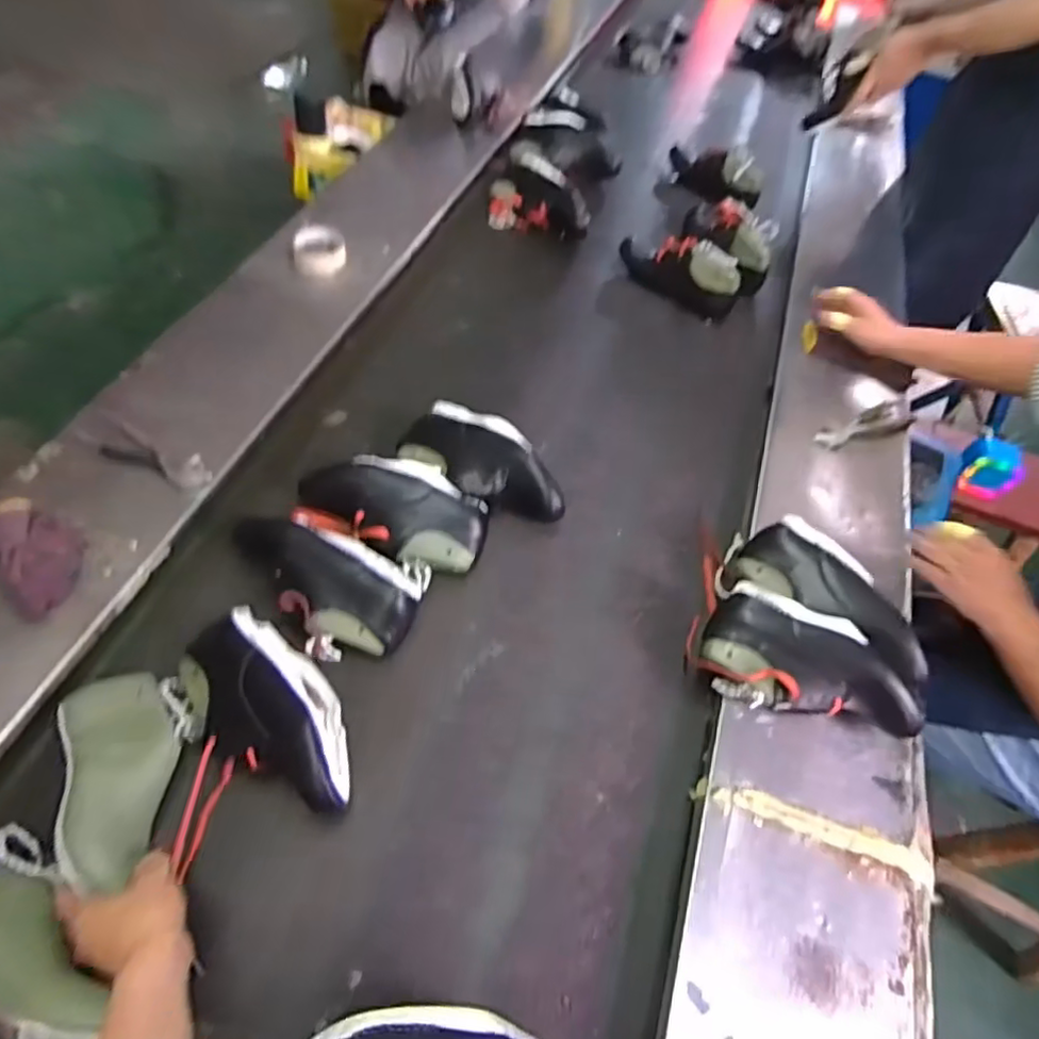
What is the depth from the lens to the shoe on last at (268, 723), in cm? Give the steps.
Edges: (188, 646), (350, 796)
Real span parallel to the image plane: about 23.6 cm
Apparent span = sqrt((350 - 188)^2 + (796 - 646)^2) = 221 px
Focal length: about 650 px
Distance from the camera = focal length * real span / apparent span = 650 * 23.6 / 221 = 69.4 cm
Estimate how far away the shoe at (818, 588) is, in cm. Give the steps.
Edges: (721, 565), (926, 664)
Real span parallel to the image plane: about 28.5 cm
Apparent span = sqrt((926 - 721)^2 + (664 - 565)^2) = 228 px
Distance from the camera = focal length * real span / apparent span = 650 * 28.5 / 228 = 81.2 cm
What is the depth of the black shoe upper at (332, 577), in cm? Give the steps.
Edges: (231, 533), (418, 609)
Real span parallel to the image plane: about 23.9 cm
Apparent span = sqrt((418 - 231)^2 + (609 - 533)^2) = 202 px
Distance from the camera = focal length * real span / apparent span = 650 * 23.9 / 202 = 76.9 cm
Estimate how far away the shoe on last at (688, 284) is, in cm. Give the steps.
Edges: (624, 238), (738, 298)
Real span parallel to the image plane: about 23.9 cm
Apparent span = sqrt((738 - 624)^2 + (298 - 238)^2) = 129 px
Distance from the camera = focal length * real span / apparent span = 650 * 23.9 / 129 = 120.4 cm
